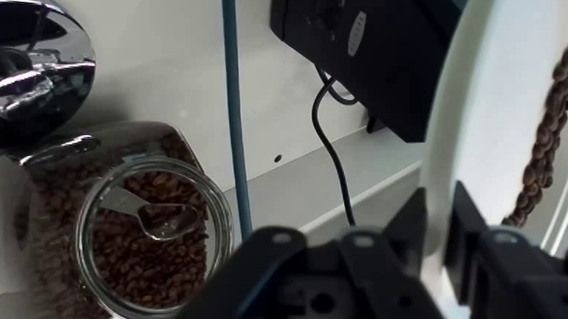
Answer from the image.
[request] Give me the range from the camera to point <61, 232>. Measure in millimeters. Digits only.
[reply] 406
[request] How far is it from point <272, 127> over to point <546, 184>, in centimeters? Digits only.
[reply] 48.0
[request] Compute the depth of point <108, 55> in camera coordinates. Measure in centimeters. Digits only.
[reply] 47.3
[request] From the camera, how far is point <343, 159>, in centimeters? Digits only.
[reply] 79.6
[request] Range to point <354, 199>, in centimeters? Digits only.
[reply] 74.9
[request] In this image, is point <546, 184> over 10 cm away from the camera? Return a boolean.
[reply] True
